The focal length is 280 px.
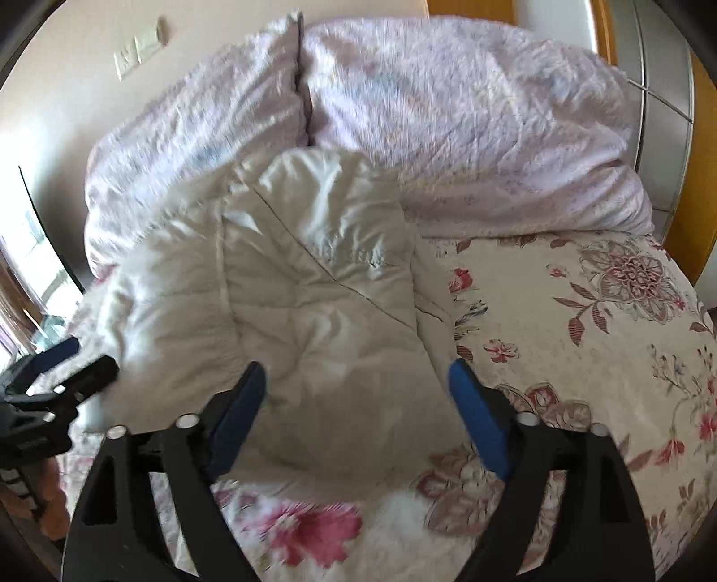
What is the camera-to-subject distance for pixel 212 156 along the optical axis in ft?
1.089

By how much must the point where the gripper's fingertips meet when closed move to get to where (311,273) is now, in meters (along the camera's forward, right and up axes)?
(0.032, -0.029, 0.047)

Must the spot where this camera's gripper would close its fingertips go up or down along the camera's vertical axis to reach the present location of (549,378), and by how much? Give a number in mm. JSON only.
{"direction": "down", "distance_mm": 33}

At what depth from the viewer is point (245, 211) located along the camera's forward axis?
0.175 metres

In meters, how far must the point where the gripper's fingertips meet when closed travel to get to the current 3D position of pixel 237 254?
0.099

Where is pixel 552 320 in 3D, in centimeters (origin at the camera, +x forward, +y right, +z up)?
(21.1, 18.1, -2.7)

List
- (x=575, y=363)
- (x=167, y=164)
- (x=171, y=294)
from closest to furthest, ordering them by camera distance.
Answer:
(x=171, y=294), (x=575, y=363), (x=167, y=164)

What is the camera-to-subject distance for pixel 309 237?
170 mm

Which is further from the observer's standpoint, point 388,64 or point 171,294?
point 388,64

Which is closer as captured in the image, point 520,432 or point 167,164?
point 520,432

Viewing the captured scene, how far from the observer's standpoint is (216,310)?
13.2cm

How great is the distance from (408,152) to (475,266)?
0.157 meters

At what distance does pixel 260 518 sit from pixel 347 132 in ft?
1.328

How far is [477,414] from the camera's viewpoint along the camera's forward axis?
0.077m

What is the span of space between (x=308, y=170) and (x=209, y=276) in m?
0.107

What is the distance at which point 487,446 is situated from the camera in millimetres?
66

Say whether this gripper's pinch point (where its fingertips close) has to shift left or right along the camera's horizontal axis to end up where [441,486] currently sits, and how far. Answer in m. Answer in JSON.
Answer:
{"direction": "right", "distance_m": 0.052}

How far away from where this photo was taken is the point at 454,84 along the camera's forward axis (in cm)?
24.8

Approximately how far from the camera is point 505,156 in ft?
0.887

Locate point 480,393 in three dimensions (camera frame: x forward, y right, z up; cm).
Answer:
(8.0, 4.0, -3.3)

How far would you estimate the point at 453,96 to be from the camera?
0.833 feet

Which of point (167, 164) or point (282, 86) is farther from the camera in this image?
point (167, 164)

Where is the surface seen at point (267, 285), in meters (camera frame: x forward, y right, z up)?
(0.151, -0.051, 0.003)

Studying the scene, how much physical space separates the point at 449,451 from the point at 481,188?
0.952 ft

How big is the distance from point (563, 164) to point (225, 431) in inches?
16.11

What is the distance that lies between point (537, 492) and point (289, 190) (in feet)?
0.679

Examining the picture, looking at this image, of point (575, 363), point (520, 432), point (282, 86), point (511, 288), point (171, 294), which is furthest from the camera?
point (282, 86)
